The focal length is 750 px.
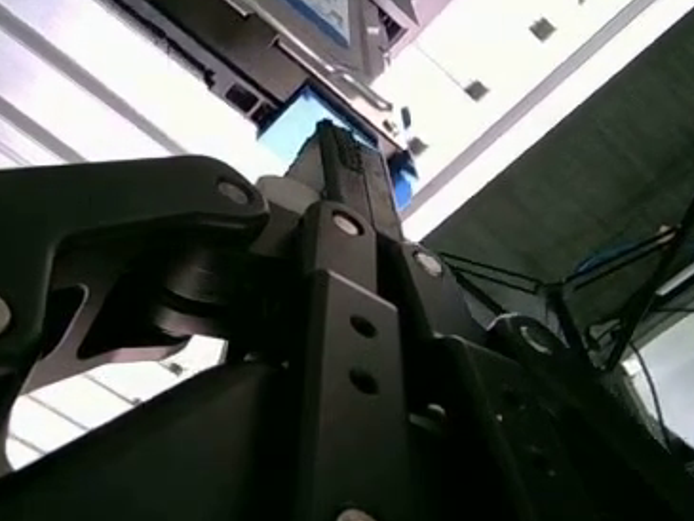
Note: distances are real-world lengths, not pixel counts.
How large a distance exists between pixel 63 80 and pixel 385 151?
0.213 metres

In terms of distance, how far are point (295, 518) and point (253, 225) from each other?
5.4 centimetres

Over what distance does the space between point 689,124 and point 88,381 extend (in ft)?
3.643

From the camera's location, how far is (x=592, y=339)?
1450 mm

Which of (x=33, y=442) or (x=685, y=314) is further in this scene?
(x=685, y=314)

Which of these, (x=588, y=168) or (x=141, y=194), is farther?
(x=588, y=168)

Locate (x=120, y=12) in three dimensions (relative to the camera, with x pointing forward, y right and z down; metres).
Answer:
(0.177, -0.055, -0.061)

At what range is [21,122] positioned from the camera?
0.355m

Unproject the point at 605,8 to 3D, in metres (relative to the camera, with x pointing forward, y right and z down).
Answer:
(0.335, 0.113, -0.111)

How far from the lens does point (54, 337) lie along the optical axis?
9.3cm

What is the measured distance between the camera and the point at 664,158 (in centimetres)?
128.9

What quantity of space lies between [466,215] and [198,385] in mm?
1274

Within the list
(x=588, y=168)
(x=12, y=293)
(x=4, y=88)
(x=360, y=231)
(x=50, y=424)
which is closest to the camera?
(x=12, y=293)

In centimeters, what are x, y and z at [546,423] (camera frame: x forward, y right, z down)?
(9.4, 2.4, 2.0)

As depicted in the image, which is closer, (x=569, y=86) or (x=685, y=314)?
(x=569, y=86)

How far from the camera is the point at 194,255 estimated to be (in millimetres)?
106

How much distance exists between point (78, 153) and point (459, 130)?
18.8cm

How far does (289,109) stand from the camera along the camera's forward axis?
188 millimetres

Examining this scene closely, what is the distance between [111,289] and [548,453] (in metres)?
0.060

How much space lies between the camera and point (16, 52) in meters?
0.335

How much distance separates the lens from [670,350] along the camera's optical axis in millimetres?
1367

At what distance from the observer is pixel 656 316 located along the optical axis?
1324 mm

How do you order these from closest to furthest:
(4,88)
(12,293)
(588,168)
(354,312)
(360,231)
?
1. (12,293)
2. (354,312)
3. (360,231)
4. (4,88)
5. (588,168)
